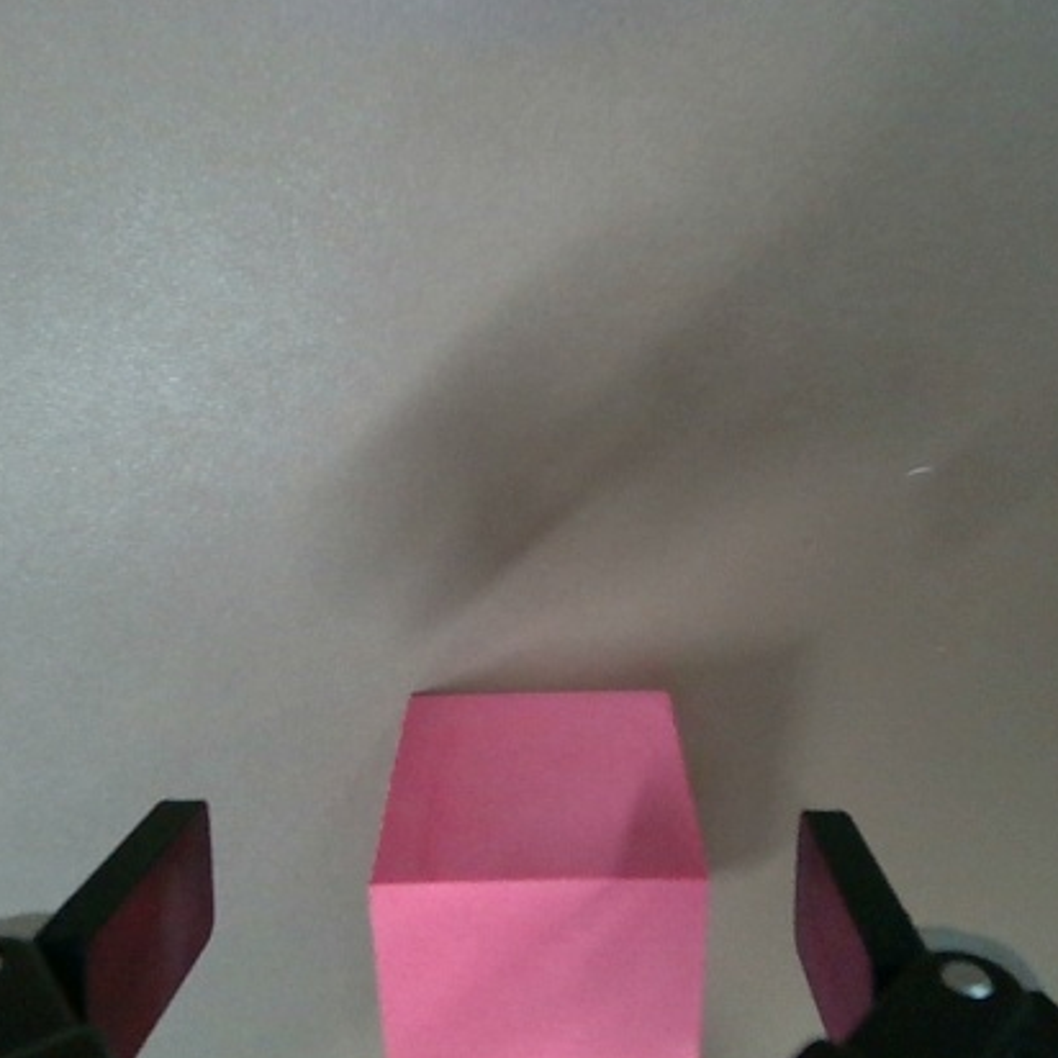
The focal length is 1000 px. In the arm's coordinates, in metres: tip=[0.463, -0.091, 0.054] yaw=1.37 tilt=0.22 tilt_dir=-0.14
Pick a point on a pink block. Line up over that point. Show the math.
Pink block: at (540, 910)
Spot straight below the gripper: (518, 671)
Offset right in the picture ≈ 0.005 m
Offset up in the picture ≈ -0.015 m
Picture right, in the arm's axes = (cos(yaw), sin(yaw)) = (cos(1.37), sin(1.37)) = (0.199, 0.980)
Picture up, in the arm's axes = (-sin(yaw), cos(yaw)) = (-0.980, 0.199)
Move = offset right · picture right + offset up · picture up = 0.005 · (0.199, 0.980) + (-0.015) · (-0.980, 0.199) = (0.016, 0.002) m
Target = tip + move = (0.463, -0.091) + (0.016, 0.002) = (0.479, -0.089) m
Length of the move = √(0.016² + 0.002²) = 0.016 m
Lined up already (within 0.02 m)? 0.016 < 0.02, so yes
